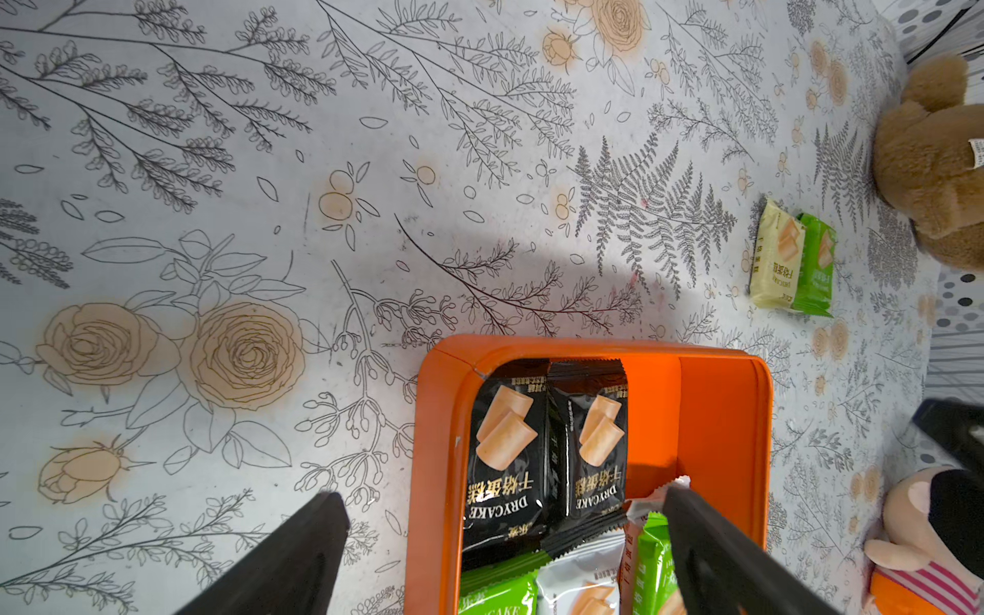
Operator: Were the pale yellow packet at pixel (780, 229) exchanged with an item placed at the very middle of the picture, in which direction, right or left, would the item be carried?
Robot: Right.
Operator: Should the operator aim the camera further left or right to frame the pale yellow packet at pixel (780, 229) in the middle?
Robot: Right.
